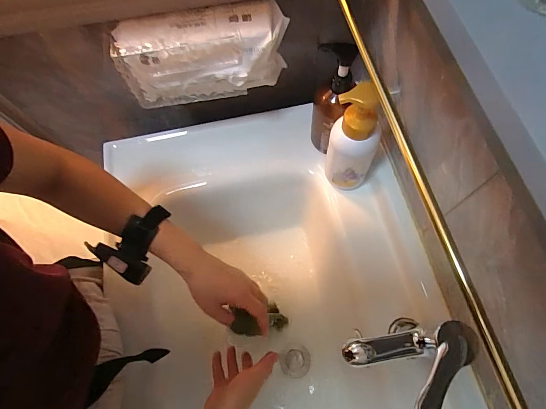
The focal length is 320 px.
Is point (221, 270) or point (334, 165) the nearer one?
point (221, 270)

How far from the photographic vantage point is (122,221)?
41.9cm

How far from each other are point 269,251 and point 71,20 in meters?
0.482

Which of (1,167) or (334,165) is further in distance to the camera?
(334,165)

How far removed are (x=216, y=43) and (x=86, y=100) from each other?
312 mm

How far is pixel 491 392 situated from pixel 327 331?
261mm

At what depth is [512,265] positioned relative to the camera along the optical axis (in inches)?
12.19

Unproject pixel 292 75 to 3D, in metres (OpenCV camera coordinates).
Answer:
(0.039, -0.259, 0.645)

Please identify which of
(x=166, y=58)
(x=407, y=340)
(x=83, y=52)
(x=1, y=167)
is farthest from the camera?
(x=83, y=52)

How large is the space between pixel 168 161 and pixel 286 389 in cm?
47.5

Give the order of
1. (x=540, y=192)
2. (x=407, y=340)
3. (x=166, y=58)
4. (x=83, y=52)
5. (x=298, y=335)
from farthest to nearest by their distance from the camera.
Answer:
(x=298, y=335), (x=83, y=52), (x=166, y=58), (x=407, y=340), (x=540, y=192)

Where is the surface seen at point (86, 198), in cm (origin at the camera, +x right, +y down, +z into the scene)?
(-22.4, -0.8, 39.8)

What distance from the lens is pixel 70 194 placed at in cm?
39.3

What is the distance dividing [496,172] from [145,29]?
0.459 meters

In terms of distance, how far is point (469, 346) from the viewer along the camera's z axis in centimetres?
32.2

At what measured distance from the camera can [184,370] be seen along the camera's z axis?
1.574ft

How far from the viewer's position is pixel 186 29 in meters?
0.443

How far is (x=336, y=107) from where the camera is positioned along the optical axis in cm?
49.1

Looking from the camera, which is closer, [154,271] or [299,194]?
[154,271]

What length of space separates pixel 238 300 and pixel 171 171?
0.311 m

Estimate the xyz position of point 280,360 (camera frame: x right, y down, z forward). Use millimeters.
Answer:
(14, 288, 599)

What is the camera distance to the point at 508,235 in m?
0.306

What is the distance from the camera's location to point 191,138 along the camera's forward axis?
2.074ft
